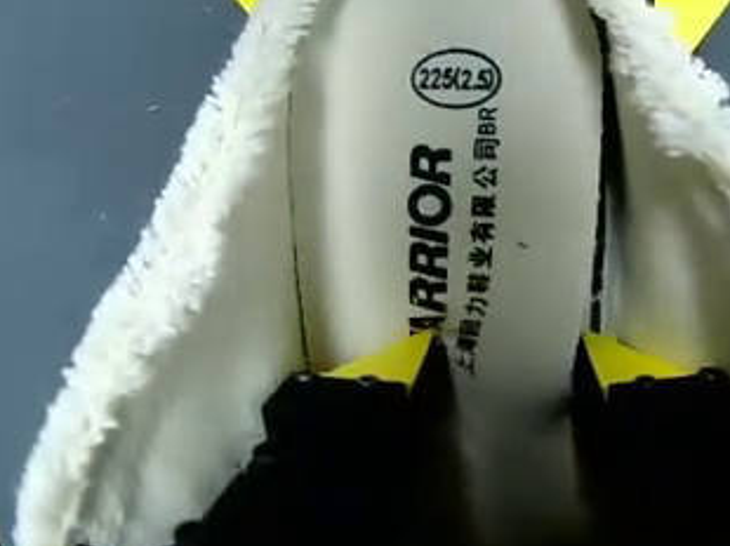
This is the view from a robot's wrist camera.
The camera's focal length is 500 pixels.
Between the surface at (102, 245) and the surface at (556, 191), the distance is fifteen centimetres.
The distance between the lens and the surface at (323, 52) is nine centimetres.
Looking through the camera, the surface at (198, 109) is about fourteen centimetres away.
Comparing the surface at (724, 1) and the surface at (125, 236), the more distant object is the surface at (125, 236).
In this image, the depth of the surface at (316, 361) is roughly ten centimetres.
Of the two, the surface at (102, 245) and the surface at (556, 191), the one nearest the camera is the surface at (556, 191).
